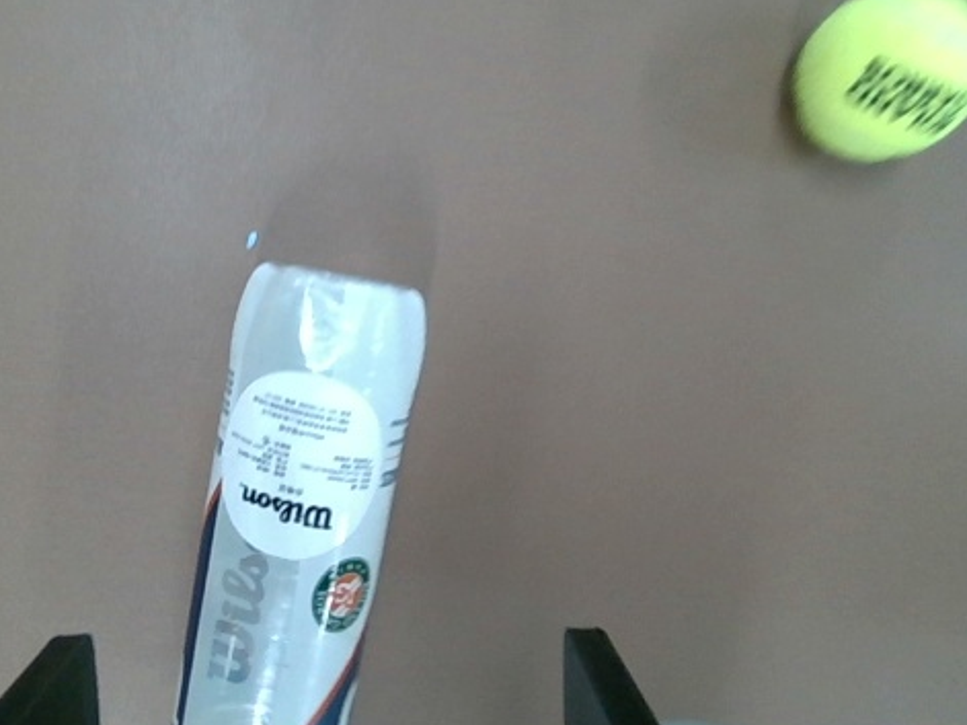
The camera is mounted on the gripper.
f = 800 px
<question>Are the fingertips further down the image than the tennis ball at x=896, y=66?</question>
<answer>Yes.</answer>
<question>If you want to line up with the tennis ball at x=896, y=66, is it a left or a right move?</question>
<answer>To bring the tool in line with the tennis ball at x=896, y=66, nudge it right.</answer>
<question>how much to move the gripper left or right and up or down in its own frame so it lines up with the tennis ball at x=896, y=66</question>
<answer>To line the gripper up with the tennis ball at x=896, y=66 in its own frame, it should move 210 millimeters to the right and 154 millimeters up.</answer>
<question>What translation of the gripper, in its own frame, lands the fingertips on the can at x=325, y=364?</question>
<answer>In gripper coordinates, the offset from the fingertips to the can at x=325, y=364 is 9 millimeters to the left, 42 millimeters up and 129 millimeters forward.</answer>
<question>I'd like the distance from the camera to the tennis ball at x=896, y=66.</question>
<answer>The distance between the camera and the tennis ball at x=896, y=66 comes out to 302 millimeters.</answer>
